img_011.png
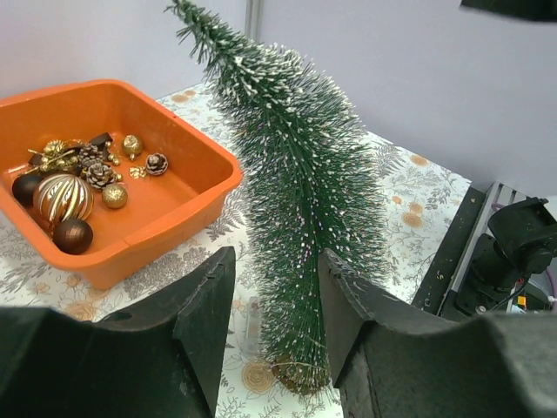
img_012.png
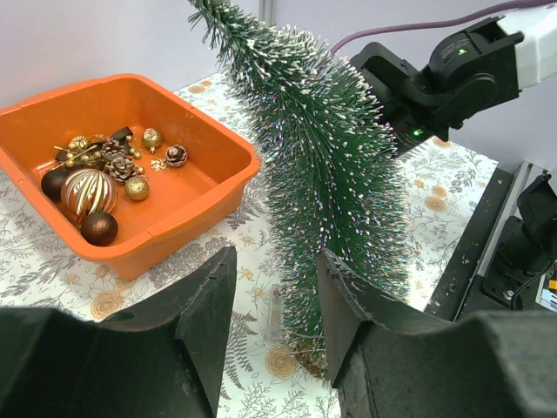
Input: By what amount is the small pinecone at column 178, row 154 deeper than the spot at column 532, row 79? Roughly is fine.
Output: Approximately 30 centimeters.
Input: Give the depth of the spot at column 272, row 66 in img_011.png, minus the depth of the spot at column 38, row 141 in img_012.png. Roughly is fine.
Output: -43 centimeters.
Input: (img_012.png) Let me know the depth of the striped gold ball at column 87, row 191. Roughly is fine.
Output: Approximately 48 centimeters.
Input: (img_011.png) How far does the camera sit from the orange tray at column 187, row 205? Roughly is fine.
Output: Approximately 44 centimeters.
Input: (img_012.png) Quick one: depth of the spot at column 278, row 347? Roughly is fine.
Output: Approximately 42 centimeters.
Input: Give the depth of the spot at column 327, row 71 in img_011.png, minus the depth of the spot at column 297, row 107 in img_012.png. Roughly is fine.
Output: 72 centimeters.
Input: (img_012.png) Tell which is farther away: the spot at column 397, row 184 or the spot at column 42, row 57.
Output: The spot at column 42, row 57.
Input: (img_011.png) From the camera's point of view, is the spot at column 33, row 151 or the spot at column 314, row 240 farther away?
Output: The spot at column 33, row 151.
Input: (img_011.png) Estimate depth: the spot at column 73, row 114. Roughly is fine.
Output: Approximately 61 centimeters.
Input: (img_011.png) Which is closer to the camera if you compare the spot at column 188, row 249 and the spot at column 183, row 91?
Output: The spot at column 188, row 249.
